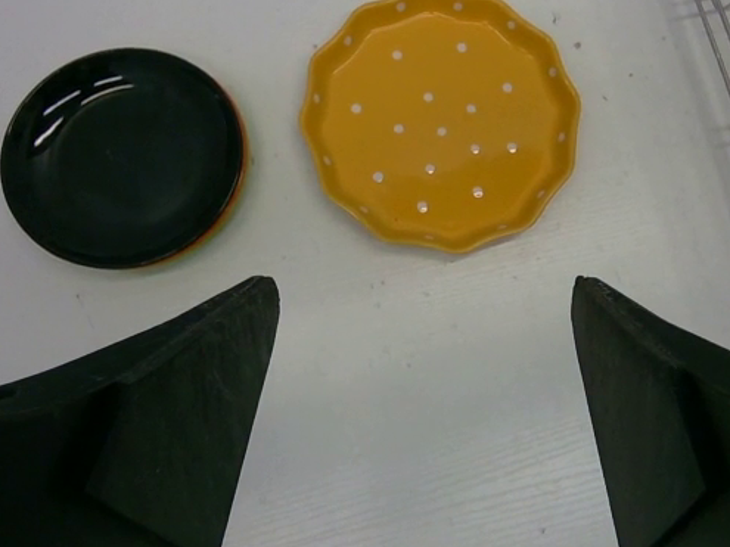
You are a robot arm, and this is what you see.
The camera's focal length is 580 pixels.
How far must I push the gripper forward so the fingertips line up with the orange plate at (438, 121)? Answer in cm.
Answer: Approx. 23.5 cm.
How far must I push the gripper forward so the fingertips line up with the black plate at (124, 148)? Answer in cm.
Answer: Approx. 20.1 cm.
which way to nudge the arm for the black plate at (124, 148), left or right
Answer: Left.
